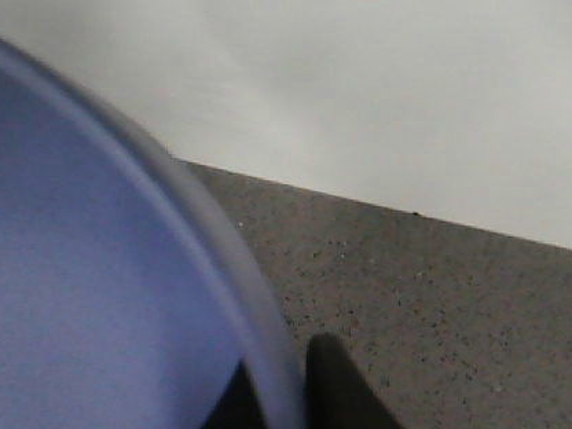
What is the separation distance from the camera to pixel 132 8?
335 millimetres

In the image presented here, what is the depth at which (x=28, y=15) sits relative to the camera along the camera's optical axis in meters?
0.35

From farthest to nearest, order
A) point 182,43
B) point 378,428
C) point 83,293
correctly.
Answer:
point 182,43
point 83,293
point 378,428

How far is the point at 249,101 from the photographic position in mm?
382

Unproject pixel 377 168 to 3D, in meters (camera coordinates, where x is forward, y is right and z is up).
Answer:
(0.424, 0.058, 0.029)

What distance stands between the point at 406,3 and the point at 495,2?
40mm

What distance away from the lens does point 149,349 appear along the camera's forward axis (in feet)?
0.48

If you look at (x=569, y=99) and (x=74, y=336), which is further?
(x=569, y=99)

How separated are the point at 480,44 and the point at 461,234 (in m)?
0.15

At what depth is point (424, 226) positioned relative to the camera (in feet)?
1.44

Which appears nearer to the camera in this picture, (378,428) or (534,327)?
(378,428)

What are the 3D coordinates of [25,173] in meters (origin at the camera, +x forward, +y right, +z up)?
(0.142, -0.054, 0.008)

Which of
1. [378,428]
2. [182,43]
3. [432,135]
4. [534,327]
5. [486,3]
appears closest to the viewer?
[378,428]

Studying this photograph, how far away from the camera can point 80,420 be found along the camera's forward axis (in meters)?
0.15

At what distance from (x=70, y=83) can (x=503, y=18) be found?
0.833ft

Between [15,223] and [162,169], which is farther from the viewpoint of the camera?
[15,223]

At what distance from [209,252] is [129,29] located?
269 mm

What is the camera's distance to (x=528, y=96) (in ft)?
1.16

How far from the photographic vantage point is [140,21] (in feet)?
1.12

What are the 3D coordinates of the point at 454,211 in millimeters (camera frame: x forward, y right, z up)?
(454, 114, 2)

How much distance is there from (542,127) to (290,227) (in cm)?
15.9

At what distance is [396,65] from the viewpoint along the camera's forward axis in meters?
0.34

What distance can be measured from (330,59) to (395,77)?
0.117 feet
